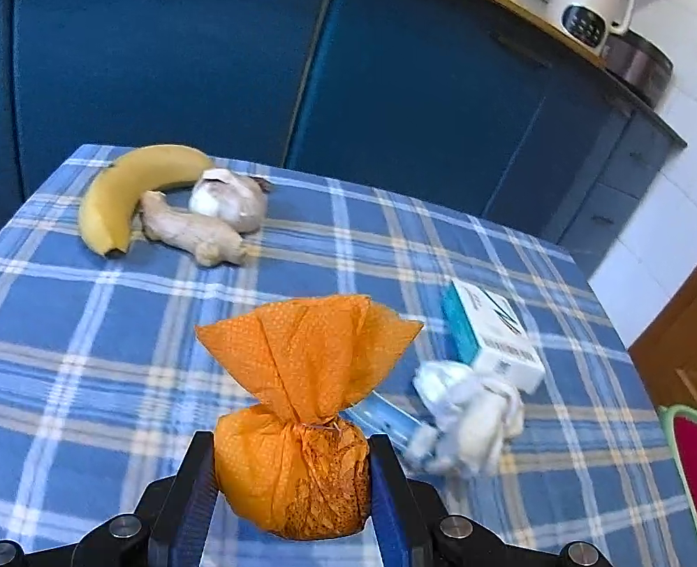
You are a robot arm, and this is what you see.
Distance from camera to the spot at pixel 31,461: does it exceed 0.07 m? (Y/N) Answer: Y
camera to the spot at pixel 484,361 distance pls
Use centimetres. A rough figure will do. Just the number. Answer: 23
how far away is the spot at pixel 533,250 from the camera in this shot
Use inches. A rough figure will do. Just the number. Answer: 18
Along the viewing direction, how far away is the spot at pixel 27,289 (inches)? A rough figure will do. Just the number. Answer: 8
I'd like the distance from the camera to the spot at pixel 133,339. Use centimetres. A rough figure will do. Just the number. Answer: 21
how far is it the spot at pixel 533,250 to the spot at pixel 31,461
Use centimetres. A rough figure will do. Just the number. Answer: 48
